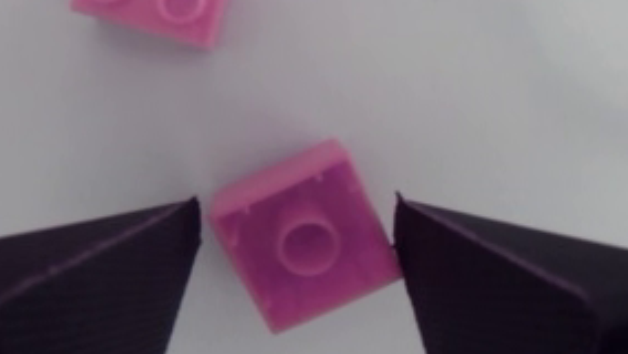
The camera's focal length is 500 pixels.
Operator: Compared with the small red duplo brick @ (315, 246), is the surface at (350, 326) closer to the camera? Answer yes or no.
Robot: No.
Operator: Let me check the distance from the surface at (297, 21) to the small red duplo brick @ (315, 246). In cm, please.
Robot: Measured in 3D, the distance from the surface at (297, 21) to the small red duplo brick @ (315, 246) is 5.2 cm.
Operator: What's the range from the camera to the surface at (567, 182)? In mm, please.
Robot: Seen from the camera, the surface at (567, 182) lies at a depth of 133 mm.
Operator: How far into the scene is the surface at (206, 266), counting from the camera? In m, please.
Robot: From the lens, the surface at (206, 266) is about 0.126 m away.
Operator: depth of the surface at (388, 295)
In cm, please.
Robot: The surface at (388, 295) sits 13.4 cm from the camera.
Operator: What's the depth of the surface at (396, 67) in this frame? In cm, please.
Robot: The distance between the lens and the surface at (396, 67) is 11.9 cm.
